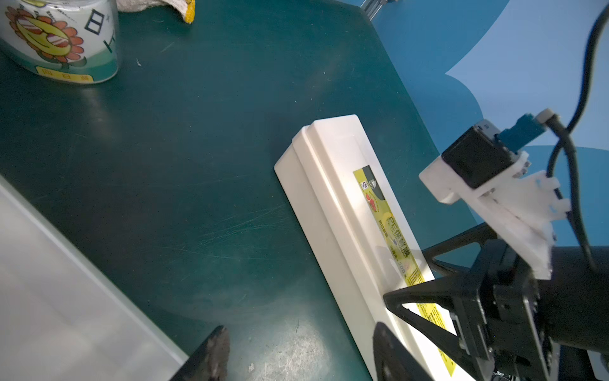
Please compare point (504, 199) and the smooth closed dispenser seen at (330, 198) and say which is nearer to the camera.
Point (504, 199)
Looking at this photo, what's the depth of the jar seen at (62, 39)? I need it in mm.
147 mm
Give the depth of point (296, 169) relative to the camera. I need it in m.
0.239 m
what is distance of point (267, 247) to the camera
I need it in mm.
233 mm
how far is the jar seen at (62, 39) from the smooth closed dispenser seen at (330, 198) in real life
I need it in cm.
22.8 cm
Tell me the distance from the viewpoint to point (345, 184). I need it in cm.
20.9 cm
